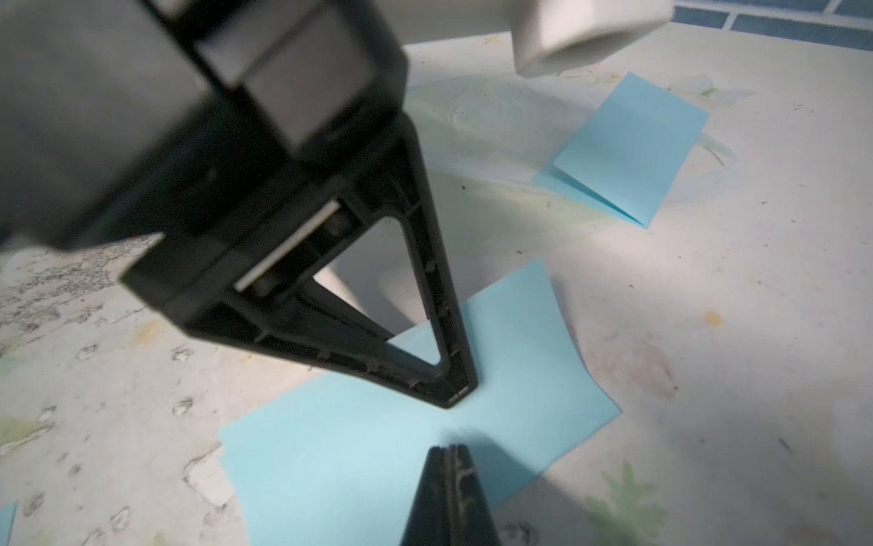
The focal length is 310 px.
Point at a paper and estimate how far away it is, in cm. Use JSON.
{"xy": [323, 461], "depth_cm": 10.1}
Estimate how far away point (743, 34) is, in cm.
26.7
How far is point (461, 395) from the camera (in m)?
0.105
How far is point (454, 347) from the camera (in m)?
0.095
